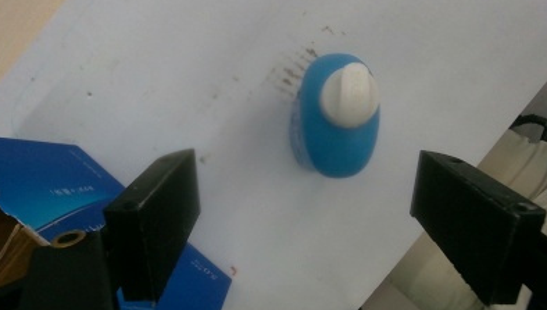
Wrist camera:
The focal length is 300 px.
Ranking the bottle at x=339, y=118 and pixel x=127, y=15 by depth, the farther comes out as pixel x=127, y=15.
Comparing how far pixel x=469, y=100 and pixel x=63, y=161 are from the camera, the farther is pixel x=469, y=100.
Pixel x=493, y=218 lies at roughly 7 cm from the camera.
